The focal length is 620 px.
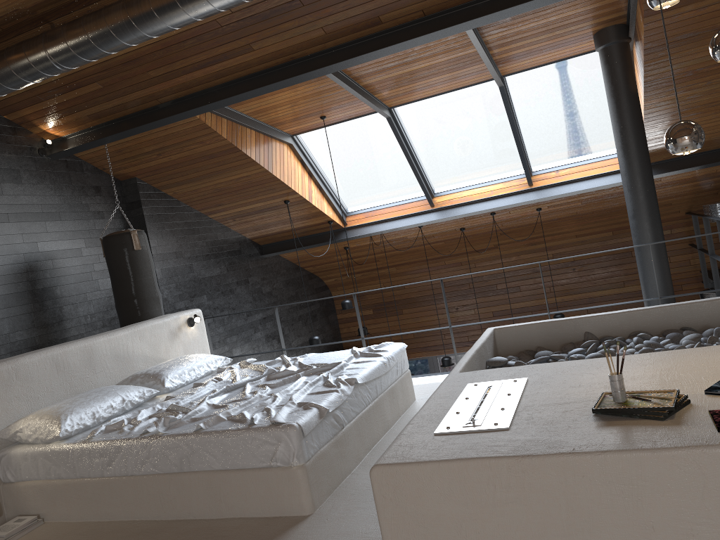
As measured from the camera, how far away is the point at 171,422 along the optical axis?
3.32m

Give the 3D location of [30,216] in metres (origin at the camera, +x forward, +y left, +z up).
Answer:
(5.88, 3.11, 0.50)

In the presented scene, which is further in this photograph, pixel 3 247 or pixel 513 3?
pixel 3 247

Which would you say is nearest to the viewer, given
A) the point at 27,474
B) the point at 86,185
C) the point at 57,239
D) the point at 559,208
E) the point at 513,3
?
the point at 27,474

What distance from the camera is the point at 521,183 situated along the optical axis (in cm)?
802

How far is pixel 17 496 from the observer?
139 inches

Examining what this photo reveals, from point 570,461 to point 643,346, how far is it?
2060mm

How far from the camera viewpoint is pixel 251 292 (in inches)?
351

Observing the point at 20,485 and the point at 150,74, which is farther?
the point at 150,74

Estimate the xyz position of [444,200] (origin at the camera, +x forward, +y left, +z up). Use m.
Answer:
(8.39, -1.13, 0.92)

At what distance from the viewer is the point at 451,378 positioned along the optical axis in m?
3.35

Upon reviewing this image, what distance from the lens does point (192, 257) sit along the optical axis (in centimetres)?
778

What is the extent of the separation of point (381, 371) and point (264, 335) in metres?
5.32

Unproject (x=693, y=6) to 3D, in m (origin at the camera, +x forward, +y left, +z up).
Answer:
(4.84, -2.59, 2.04)

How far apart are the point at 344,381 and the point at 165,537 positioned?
1.19 meters

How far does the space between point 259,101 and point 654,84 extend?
3.84m

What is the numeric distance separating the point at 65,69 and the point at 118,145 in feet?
5.75

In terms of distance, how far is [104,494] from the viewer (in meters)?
3.30

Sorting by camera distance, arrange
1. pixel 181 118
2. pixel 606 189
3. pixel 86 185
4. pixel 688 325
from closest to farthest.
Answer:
1. pixel 688 325
2. pixel 181 118
3. pixel 86 185
4. pixel 606 189

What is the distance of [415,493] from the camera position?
2236 mm

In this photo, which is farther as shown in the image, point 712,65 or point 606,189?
point 606,189

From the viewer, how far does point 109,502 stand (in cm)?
329

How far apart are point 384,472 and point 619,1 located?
15.9 feet
